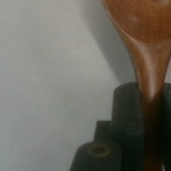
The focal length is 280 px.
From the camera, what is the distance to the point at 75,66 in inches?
5.06

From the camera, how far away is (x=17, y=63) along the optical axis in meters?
0.133

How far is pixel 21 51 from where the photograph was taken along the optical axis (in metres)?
0.133

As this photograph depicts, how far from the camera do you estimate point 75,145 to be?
4.97 inches

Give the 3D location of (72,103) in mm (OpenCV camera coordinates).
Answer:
(-5, 8, 128)

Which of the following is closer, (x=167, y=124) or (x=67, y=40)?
(x=167, y=124)

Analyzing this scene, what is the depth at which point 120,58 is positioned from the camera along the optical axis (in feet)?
0.412

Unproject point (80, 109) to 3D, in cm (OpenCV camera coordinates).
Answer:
(-0.2, 1.1, 12.7)

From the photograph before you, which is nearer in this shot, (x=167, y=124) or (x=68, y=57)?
(x=167, y=124)

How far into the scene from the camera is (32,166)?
5.06 inches

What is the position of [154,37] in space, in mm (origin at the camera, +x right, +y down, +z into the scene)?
(22, -15, 85)

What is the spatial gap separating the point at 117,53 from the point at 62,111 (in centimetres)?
3.6

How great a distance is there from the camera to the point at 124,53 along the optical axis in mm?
125

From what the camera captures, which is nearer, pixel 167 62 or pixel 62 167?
pixel 167 62

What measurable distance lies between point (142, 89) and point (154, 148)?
0.019 m

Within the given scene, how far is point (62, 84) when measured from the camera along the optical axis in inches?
5.07

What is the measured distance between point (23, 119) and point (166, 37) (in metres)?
0.076

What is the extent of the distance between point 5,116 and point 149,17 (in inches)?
3.19

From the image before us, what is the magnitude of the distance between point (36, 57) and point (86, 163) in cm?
7.9

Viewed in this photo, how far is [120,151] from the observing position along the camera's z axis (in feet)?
0.216
